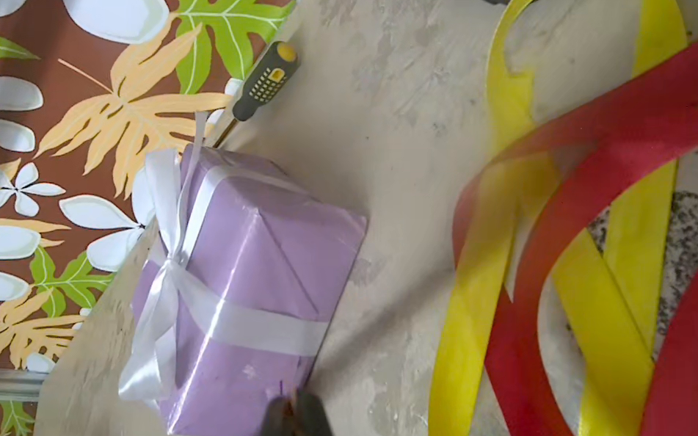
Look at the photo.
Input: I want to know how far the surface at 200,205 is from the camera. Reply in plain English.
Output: The camera is separated from the surface at 200,205 by 307 mm.
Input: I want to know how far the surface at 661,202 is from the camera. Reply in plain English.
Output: The camera is separated from the surface at 661,202 by 193 mm.
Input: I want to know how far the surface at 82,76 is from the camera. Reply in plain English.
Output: The camera is separated from the surface at 82,76 by 483 mm.
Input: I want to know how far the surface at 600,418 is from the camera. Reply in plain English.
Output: The camera is separated from the surface at 600,418 by 196 mm.
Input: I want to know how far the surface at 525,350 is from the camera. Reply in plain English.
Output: The camera is separated from the surface at 525,350 by 220 mm.
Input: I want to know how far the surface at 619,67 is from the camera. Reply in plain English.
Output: The camera is separated from the surface at 619,67 by 211 mm.
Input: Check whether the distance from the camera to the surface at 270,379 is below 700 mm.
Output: yes
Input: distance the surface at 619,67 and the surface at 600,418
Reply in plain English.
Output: The Euclidean distance from the surface at 619,67 to the surface at 600,418 measures 125 mm.
